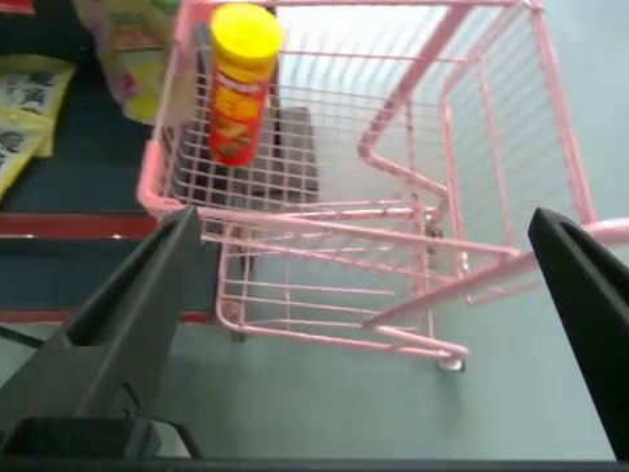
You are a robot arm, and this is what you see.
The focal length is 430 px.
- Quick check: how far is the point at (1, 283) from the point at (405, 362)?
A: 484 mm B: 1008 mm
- B
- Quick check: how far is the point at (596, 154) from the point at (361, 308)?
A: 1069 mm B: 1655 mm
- A
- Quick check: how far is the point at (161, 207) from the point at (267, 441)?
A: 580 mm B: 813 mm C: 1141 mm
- B
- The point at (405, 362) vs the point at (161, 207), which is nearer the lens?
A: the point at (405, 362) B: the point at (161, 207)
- B
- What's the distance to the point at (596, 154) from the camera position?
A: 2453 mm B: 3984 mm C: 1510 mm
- C
